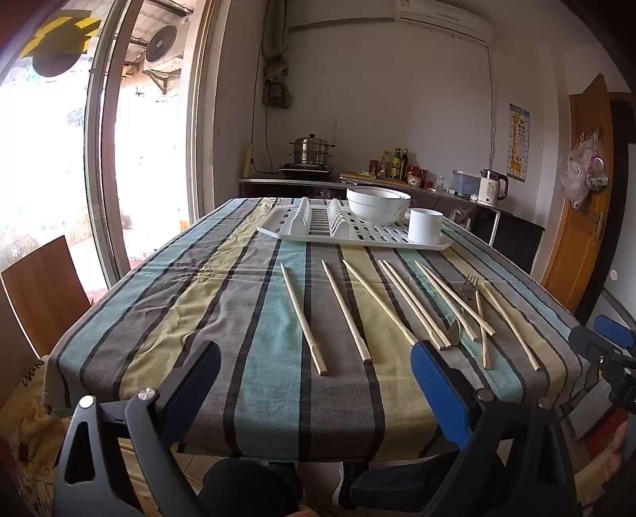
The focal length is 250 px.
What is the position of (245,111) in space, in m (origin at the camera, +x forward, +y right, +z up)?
(1.286, -0.444, 1.047)

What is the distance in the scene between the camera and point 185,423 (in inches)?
2.62

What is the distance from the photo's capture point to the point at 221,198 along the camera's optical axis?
1.337 metres

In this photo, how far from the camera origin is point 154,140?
1.903 metres

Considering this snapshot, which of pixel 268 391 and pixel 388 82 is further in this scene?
pixel 388 82

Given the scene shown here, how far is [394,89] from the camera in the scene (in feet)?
4.642

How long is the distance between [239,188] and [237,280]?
1374 millimetres

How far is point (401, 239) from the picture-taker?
46.5cm

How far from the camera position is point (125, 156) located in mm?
2015

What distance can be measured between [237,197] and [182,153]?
0.482 metres

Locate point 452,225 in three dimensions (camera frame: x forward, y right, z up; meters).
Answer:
(0.664, 0.428, 0.150)

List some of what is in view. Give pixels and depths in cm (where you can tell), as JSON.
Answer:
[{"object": "white dish rack tray", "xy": [278, 233], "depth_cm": 43.8}, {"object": "white utensil cup", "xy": [425, 226], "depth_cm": 42.3}, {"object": "wooden chair", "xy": [44, 294]}, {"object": "metal fork", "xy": [470, 287], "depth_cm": 31.5}]

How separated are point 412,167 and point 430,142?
270 millimetres

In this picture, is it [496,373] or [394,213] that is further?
[394,213]

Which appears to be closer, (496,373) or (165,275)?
(496,373)

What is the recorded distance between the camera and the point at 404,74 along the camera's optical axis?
1.333 m

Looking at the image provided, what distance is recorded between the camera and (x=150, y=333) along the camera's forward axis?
0.632ft

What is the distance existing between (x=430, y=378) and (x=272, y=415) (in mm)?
106
